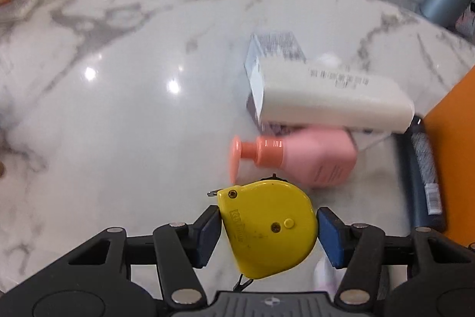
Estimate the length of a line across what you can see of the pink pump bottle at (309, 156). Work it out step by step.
True size ~ 10.2 cm
Edges: (230, 153), (356, 158)
Size in the image = sqrt((356 - 230)**2 + (158 - 153)**2) = 126 px
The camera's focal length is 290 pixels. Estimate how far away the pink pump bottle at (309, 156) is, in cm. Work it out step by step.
Depth = focal length * true size / size in the image = 290 * 10.2 / 126 = 23.5 cm
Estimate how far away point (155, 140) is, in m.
0.24
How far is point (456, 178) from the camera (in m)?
0.25
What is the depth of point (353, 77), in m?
0.26
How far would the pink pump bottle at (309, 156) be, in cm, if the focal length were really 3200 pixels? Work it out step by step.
Depth = focal length * true size / size in the image = 3200 * 10.2 / 126 = 259.0 cm
